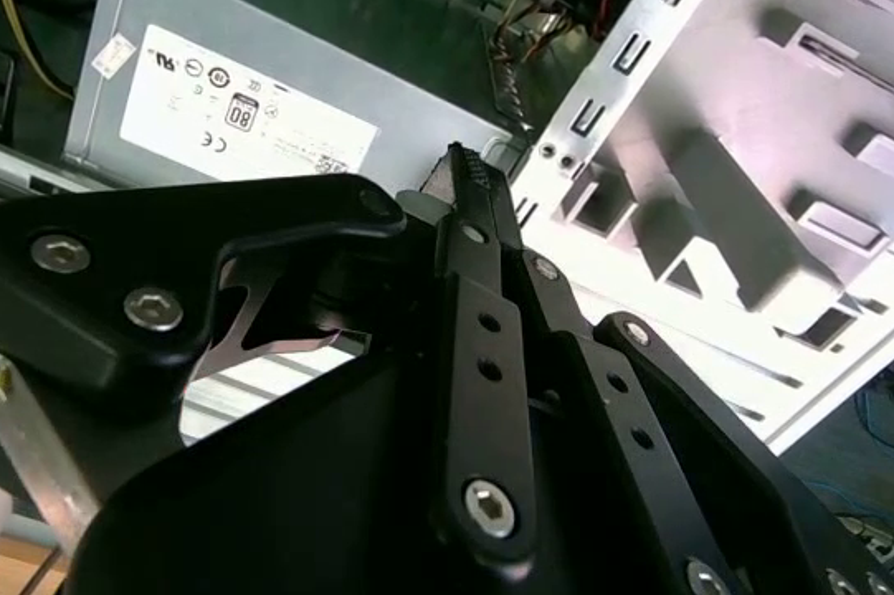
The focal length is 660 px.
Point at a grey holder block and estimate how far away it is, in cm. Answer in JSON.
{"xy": [787, 285], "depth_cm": 25.5}
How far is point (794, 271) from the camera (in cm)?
25.3
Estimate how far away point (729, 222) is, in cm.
31.0
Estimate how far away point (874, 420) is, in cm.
160.8
